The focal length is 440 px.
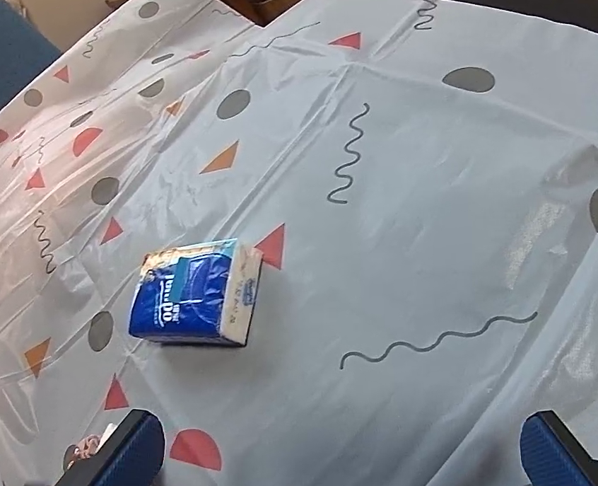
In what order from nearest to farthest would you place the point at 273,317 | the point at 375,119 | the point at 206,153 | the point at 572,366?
the point at 572,366 → the point at 273,317 → the point at 375,119 → the point at 206,153

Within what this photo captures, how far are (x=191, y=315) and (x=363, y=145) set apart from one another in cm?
13.7

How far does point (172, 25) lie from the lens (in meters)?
0.545

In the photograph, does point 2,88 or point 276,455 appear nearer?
point 276,455

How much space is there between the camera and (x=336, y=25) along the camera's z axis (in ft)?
1.063

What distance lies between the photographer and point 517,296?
16.7cm

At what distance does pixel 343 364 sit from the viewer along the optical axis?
19.4cm

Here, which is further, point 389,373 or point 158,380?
point 158,380

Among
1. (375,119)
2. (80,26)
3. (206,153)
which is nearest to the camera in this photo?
(375,119)

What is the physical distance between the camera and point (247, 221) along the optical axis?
270mm

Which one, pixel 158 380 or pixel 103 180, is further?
pixel 103 180

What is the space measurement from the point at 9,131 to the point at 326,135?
22.47 inches

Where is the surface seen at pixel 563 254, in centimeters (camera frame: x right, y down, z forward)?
(11.3, 0.3, 16.3)

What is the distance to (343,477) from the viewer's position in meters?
0.168

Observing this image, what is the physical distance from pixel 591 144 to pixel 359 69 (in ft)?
0.537

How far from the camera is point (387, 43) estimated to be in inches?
11.24

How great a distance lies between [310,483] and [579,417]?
11.9 cm

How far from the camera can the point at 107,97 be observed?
48.7 centimetres

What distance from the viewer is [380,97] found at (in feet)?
0.859

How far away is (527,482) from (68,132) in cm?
51.3

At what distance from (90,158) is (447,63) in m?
0.337

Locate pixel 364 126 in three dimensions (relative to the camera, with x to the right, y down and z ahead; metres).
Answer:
(0.039, -0.072, 0.257)

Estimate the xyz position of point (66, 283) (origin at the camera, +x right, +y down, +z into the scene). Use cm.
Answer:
(-20.0, 3.0, 33.5)
